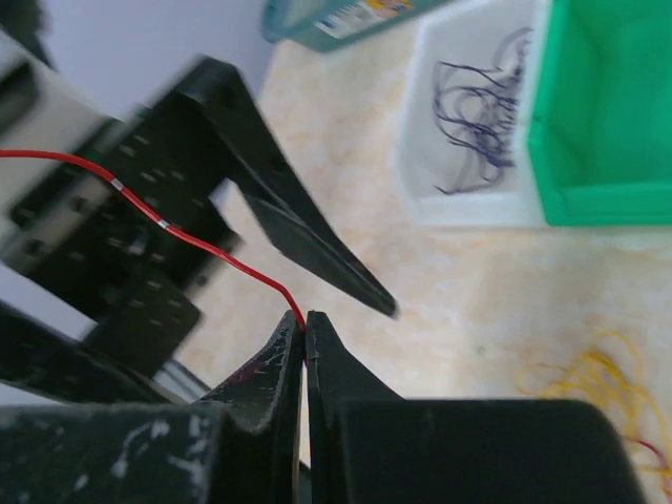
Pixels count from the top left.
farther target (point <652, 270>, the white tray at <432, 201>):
white tray at <432, 201>
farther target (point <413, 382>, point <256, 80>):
point <256, 80>
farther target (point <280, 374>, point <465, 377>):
point <465, 377>
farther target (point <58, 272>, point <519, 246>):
point <519, 246>
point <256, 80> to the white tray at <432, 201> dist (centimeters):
55
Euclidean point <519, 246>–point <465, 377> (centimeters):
11
